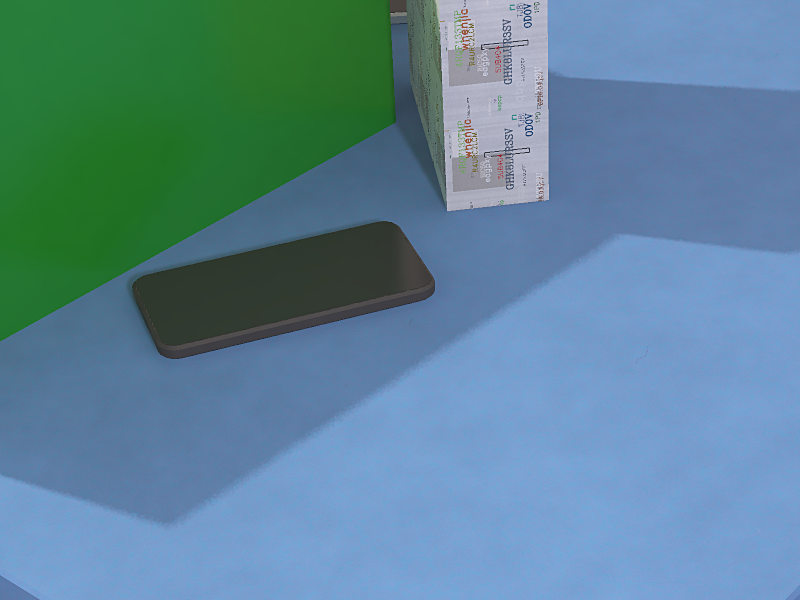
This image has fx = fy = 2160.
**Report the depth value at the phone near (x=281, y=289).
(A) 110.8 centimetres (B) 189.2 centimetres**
A

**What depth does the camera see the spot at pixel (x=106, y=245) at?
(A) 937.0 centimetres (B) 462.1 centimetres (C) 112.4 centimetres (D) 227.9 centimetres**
C

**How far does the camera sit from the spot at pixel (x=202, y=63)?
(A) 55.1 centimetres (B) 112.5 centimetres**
B

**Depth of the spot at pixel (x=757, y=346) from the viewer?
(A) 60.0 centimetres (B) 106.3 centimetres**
B

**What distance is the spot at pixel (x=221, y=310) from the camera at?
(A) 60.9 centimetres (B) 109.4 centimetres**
B

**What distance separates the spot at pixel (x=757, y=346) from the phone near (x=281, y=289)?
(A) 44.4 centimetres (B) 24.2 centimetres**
B

